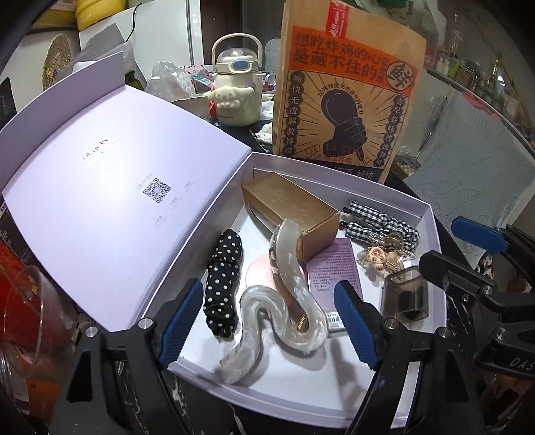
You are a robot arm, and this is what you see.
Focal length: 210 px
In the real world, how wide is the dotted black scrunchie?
Approx. 2.5 cm.
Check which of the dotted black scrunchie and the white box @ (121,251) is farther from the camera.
The dotted black scrunchie.
